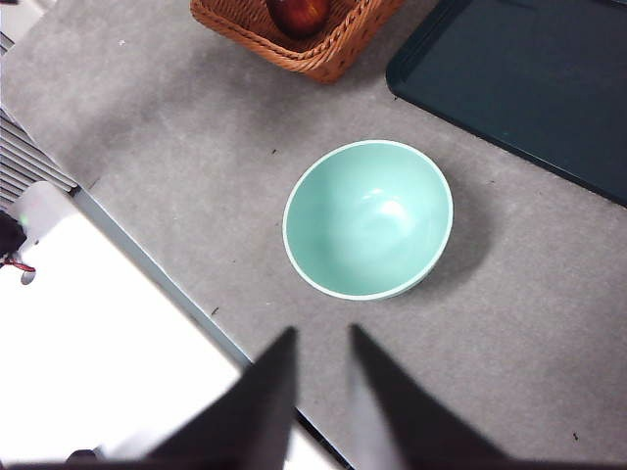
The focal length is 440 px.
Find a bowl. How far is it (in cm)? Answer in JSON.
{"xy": [369, 216], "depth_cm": 36.1}
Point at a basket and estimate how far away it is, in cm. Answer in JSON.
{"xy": [323, 44], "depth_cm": 36.5}
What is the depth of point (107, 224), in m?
0.46
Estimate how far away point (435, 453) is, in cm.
6.7
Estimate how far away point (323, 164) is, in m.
0.34
